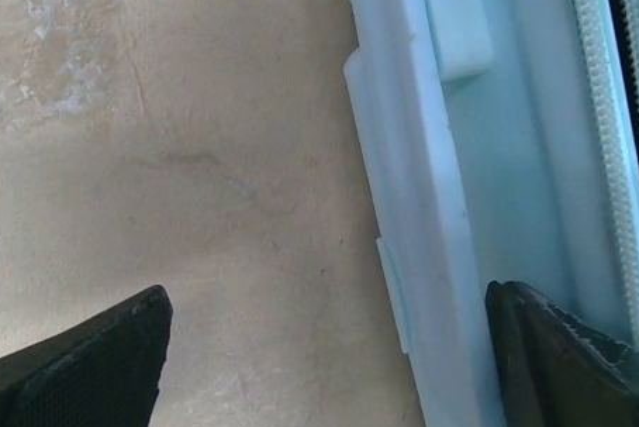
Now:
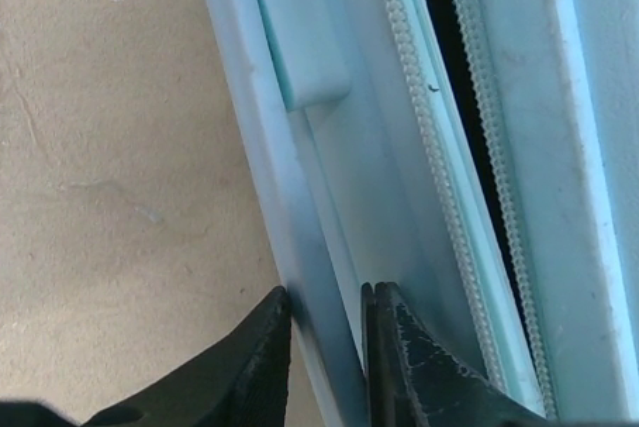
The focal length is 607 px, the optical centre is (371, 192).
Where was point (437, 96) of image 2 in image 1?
[609, 68]
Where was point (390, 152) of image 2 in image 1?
[534, 126]
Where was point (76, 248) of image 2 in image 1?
[173, 216]
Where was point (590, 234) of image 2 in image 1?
out of view
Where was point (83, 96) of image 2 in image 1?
[190, 69]
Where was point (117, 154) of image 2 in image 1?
[217, 127]
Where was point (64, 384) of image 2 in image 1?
hidden
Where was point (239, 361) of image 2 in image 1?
on the gripper
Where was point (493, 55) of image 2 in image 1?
out of view
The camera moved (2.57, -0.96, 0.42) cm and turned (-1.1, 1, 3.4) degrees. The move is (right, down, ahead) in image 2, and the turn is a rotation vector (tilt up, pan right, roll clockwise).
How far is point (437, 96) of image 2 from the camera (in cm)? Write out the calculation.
Same point in image 1: (609, 68)
Lens distortion: small
With the camera's turn undone = (609, 68) rotated by (1.1, -1, -3.4) degrees = (590, 43)
Parallax in x = 590 - 437 = 153 px
Pixels from centre = 590 - 371 = 219 px
Depth = (focal length * move right - pixels from centre * move ahead) / parallax = (607 * 2.57 - 219 * 0.42) / 153 = (1559.99 - 91.98) / 153 = 1468.01 / 153 = 9.6 cm
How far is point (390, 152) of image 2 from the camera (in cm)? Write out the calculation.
Same point in image 1: (534, 126)
Lens distortion: small
With the camera's turn undone = (534, 126) rotated by (1.1, -1, -3.4) degrees = (519, 105)
Parallax in x = 519 - 390 = 129 px
Pixels from centre = 519 - 371 = 148 px
Depth = (focal length * move right - pixels from centre * move ahead) / parallax = (607 * 2.57 - 148 * 0.42) / 129 = (1559.99 - 62.16) / 129 = 1497.83 / 129 = 11.6 cm
